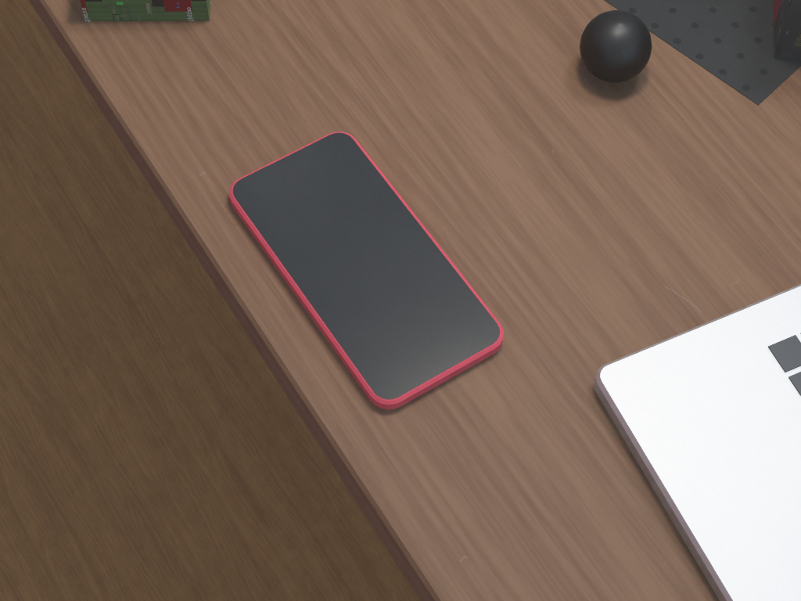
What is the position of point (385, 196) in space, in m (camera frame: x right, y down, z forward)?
(-0.008, -0.055, 0.828)

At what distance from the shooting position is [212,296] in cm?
172.4

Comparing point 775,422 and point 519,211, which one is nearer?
point 775,422

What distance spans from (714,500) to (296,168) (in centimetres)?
28.2

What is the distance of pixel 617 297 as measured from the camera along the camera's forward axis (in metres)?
0.805

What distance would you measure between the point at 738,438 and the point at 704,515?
45mm

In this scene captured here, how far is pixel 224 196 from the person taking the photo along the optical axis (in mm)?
838

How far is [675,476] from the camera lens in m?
0.738

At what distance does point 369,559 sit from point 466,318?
0.815 m

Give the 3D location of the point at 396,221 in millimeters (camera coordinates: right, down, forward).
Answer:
(-2, -42, 820)

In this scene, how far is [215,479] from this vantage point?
5.273 feet

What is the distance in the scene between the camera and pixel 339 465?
0.768 meters

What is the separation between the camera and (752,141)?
2.818 ft

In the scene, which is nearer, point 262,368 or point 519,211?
point 519,211

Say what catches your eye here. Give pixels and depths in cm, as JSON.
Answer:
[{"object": "ball", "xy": [616, 46], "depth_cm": 84.9}]

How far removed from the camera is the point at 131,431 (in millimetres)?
1636

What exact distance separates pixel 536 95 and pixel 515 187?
0.065 m

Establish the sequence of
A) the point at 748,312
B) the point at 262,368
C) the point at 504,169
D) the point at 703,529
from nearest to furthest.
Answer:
the point at 703,529, the point at 748,312, the point at 504,169, the point at 262,368
